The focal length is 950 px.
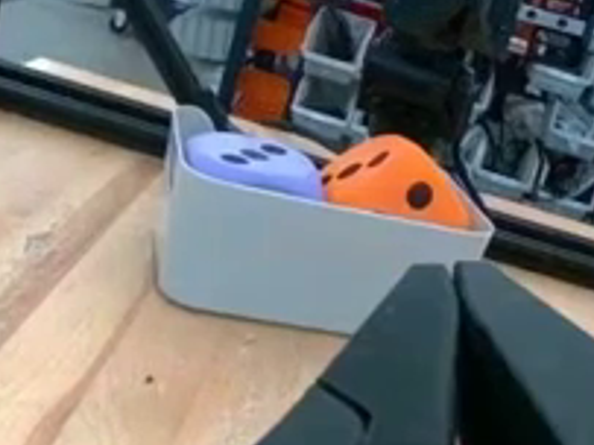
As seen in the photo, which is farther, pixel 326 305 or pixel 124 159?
pixel 124 159

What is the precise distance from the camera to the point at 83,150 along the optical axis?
2.430ft

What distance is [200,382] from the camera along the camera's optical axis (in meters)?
0.482

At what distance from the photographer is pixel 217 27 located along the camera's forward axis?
2.899 m

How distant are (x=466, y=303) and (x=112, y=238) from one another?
533 mm

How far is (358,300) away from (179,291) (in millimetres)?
103

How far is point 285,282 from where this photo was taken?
546 millimetres

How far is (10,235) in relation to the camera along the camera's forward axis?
1.871ft

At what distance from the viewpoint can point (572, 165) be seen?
2.358m

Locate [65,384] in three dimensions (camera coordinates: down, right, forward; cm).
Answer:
(7.3, -10.5, 44.9)

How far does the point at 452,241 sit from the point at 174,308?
16.3 cm

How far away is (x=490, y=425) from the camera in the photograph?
85 mm

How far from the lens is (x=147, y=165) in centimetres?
74.5

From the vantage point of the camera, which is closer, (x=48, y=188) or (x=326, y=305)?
(x=326, y=305)

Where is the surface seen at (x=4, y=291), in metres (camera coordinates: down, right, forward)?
(0.035, -0.152, 0.511)

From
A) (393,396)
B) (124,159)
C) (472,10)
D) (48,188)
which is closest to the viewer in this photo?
(393,396)

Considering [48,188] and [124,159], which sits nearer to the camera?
[48,188]

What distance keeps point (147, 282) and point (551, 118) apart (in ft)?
6.192

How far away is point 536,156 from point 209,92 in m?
1.738

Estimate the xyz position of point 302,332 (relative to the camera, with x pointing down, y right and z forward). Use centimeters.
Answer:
(6.3, 0.4, 56.1)

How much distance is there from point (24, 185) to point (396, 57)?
0.290 metres

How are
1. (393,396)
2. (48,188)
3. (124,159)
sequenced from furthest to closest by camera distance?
(124,159), (48,188), (393,396)

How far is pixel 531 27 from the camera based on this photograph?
2.254 meters
